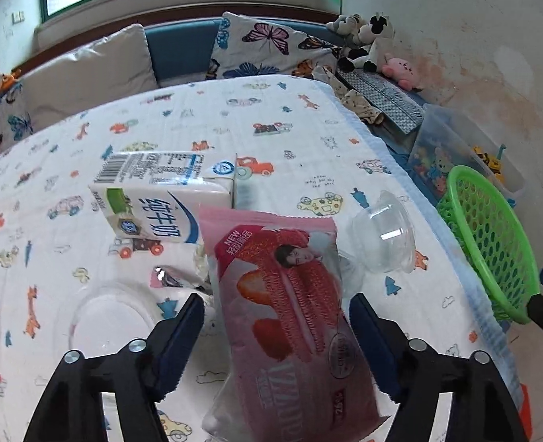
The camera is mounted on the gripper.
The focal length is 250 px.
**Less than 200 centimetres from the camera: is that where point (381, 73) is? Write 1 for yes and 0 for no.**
1

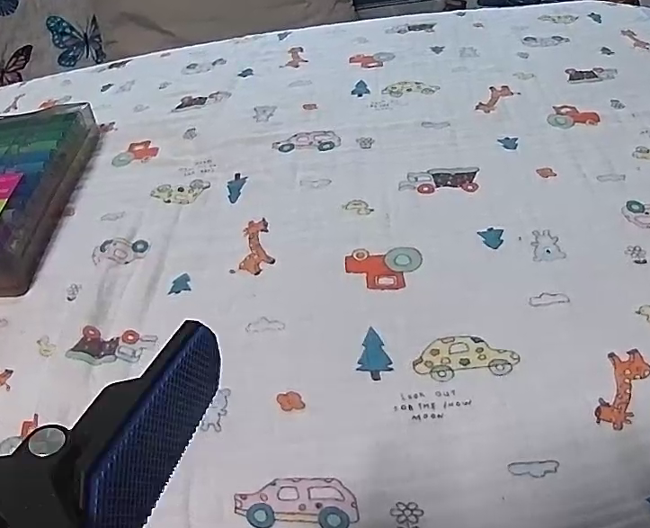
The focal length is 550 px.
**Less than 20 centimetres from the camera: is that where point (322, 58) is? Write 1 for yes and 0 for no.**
0

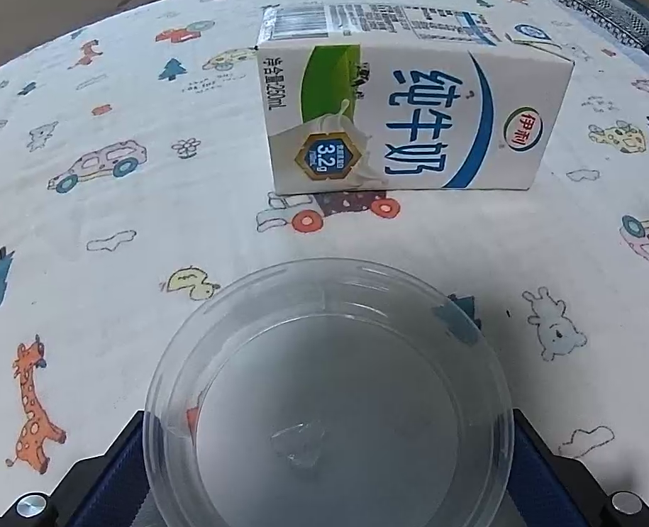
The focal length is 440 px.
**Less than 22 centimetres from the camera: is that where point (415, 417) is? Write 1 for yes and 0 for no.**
1

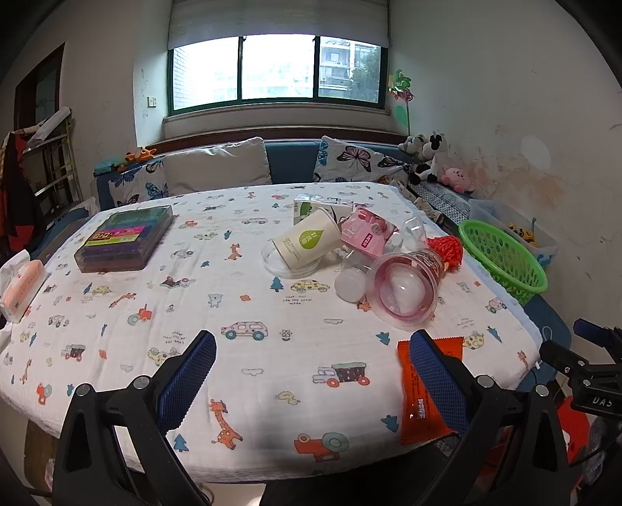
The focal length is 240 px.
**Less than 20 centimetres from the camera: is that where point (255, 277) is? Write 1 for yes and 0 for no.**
0

